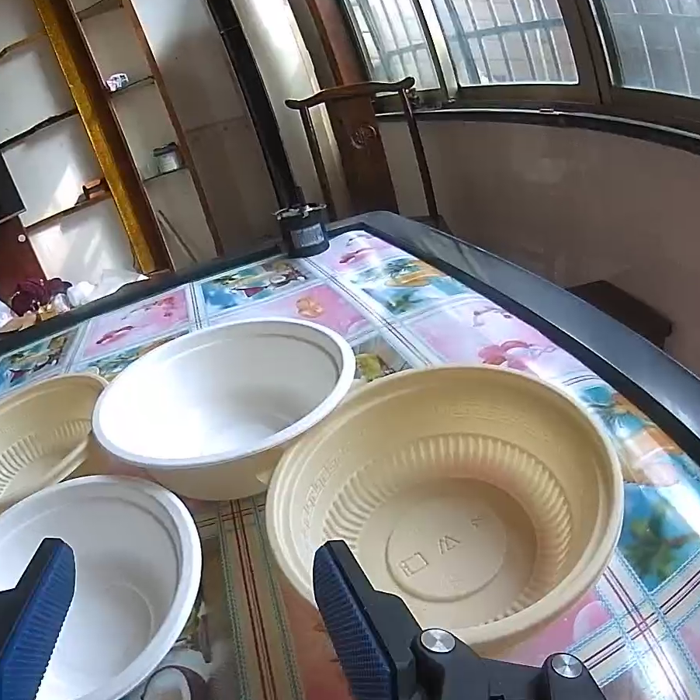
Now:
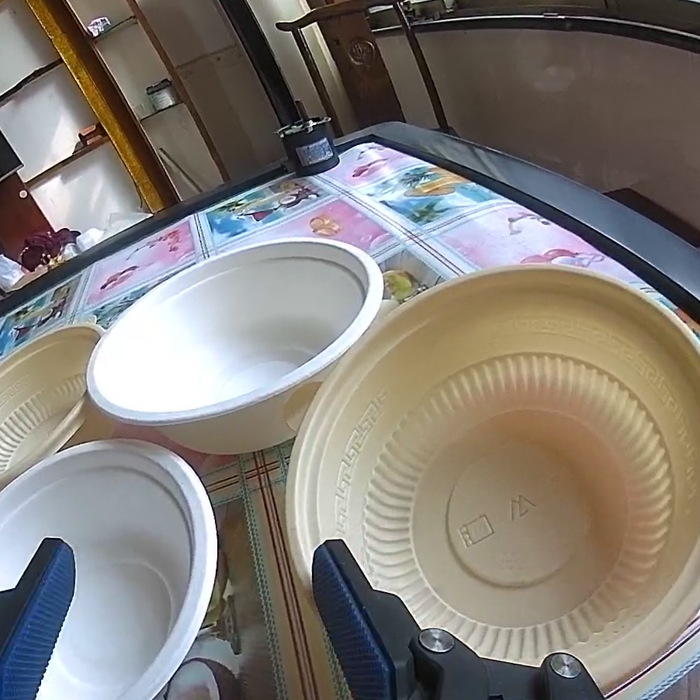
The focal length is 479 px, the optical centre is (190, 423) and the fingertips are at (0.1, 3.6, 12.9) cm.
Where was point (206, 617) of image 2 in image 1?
[183, 630]
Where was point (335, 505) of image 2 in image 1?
[298, 539]
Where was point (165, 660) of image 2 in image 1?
[142, 663]
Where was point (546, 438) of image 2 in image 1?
[481, 498]
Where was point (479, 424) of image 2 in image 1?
[423, 485]
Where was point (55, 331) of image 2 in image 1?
[57, 378]
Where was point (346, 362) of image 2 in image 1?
[316, 427]
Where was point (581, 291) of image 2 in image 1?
[516, 388]
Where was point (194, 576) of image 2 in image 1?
[179, 593]
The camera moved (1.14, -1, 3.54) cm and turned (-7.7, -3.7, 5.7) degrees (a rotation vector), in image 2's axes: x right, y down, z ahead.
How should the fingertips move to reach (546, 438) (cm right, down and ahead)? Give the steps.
Match in image 1: (481, 498)
Lens distortion: too large to triangulate
Depth by eye ≈ 14.2 cm
Right of the camera ≈ 13.3 cm
Down from the camera ≈ 0.5 cm
From the fingertips = (right, down, depth) - fingertips = (13.3, 0.5, 14.2) - (0.1, 3.6, 12.9) = (13.2, -3.1, 1.3) cm
If I closed now, would that point be between the fingertips? no
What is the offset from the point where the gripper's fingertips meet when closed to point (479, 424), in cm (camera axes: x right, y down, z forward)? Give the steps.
Match in image 1: (423, 485)
Lens distortion: too large to triangulate
Depth by eye ≈ 15.7 cm
Right of the camera ≈ 10.9 cm
Down from the camera ≈ 0.1 cm
From the fingertips = (right, down, depth) - fingertips = (10.9, 0.1, 15.7) - (0.1, 3.6, 12.9) = (10.8, -3.5, 2.8) cm
If I closed now, would that point be between the fingertips? no
